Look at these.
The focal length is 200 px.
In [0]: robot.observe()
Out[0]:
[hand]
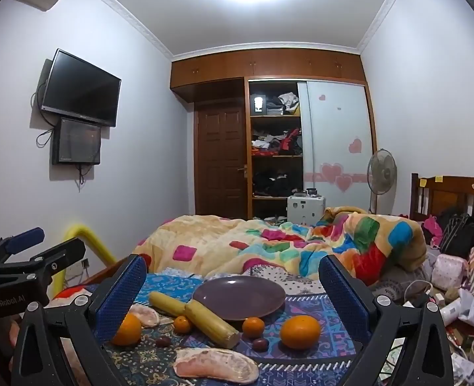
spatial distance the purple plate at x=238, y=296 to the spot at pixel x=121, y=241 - 1.54 m
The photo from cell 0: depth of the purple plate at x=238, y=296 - 0.41 m
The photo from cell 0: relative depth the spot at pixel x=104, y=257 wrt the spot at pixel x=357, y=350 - 1.09 m
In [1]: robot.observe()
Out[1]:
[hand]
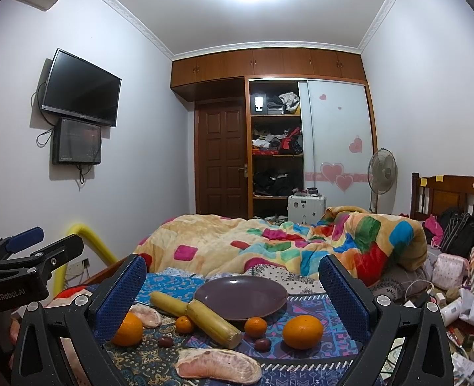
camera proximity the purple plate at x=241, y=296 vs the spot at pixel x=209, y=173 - the purple plate at x=241, y=296
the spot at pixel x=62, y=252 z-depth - 0.10 m
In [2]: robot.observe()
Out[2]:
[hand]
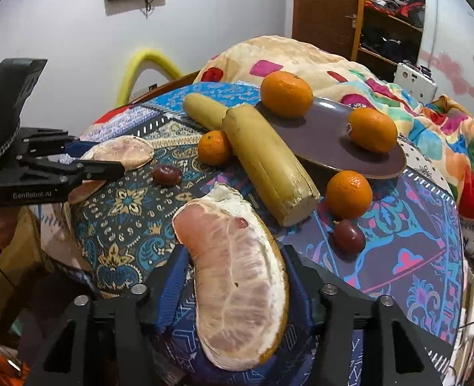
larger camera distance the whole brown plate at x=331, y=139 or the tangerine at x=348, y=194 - the whole brown plate
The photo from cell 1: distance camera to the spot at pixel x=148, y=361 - 0.19 m
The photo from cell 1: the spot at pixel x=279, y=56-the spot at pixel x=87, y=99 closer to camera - the spot at pixel x=87, y=99
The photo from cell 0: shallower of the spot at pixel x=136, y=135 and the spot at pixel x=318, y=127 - the spot at pixel x=136, y=135
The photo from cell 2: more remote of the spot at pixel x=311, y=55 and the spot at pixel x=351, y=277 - the spot at pixel x=311, y=55
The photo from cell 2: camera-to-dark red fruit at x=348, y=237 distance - 0.12 m
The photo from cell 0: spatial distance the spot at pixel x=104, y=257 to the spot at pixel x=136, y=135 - 1.17 m
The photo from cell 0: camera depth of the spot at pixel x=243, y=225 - 1.18 m
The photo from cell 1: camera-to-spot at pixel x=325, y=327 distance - 0.27 m
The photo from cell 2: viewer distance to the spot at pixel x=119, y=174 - 0.17 m
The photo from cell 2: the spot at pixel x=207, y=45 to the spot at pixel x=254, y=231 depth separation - 1.21 m
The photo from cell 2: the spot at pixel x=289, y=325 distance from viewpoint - 0.09 m
